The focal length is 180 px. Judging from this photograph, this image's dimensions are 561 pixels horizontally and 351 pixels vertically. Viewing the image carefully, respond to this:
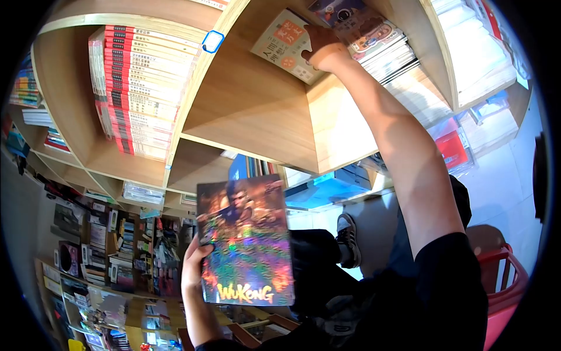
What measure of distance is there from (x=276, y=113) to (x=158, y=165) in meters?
0.486

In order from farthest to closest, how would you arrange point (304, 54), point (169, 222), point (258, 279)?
point (169, 222) > point (304, 54) > point (258, 279)

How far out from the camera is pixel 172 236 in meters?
1.533

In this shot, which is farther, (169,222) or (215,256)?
(169,222)

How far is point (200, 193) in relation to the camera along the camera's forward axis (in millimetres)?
353

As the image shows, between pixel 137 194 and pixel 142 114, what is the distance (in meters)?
0.438

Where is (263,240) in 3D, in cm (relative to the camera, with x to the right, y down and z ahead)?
(-1.8, 11.4, 31.4)

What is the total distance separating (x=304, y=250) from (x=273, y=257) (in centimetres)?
26.9

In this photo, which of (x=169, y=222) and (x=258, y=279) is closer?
(x=258, y=279)

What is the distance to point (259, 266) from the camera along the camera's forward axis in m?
0.301

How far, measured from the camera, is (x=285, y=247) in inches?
11.92

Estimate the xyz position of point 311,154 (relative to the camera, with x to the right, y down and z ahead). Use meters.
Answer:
(0.107, -0.064, 0.499)

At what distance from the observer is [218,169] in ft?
2.476

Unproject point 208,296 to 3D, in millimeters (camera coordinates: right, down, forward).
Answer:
(-133, 247, 296)

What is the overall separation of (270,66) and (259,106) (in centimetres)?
22.0

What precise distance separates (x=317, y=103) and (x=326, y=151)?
18.0 centimetres

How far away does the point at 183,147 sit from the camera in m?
0.635

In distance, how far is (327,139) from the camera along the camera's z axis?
1.571 feet

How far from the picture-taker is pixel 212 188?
35.9 cm

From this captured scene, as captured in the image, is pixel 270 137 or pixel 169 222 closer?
pixel 270 137

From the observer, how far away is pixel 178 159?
623mm

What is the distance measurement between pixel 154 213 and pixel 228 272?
3.802ft

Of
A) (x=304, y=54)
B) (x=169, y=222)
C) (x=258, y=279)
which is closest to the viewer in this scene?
(x=258, y=279)
